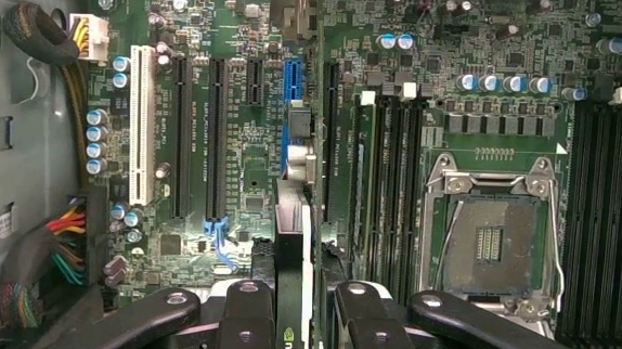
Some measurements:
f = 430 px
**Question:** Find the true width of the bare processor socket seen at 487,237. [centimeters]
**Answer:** About 5.4 cm.

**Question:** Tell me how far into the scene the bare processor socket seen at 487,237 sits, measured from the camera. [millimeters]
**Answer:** Approximately 242 mm.

